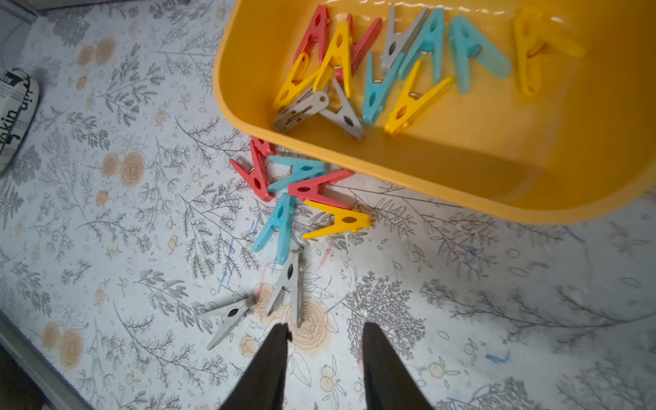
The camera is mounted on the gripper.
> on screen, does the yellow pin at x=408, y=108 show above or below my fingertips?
Above
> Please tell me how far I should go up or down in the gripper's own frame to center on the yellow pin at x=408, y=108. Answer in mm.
71 mm up
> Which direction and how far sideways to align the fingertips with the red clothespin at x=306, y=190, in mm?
17 mm left
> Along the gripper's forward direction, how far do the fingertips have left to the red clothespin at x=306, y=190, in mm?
121 mm
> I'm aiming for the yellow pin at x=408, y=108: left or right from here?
Right
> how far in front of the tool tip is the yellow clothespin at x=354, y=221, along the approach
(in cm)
9.8 cm
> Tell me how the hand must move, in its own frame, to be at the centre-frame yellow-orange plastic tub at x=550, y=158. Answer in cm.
14.9 cm right, 4.5 cm up, 8.9 cm forward
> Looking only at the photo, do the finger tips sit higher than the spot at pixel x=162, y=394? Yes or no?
Yes
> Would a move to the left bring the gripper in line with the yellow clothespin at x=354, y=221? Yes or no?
No
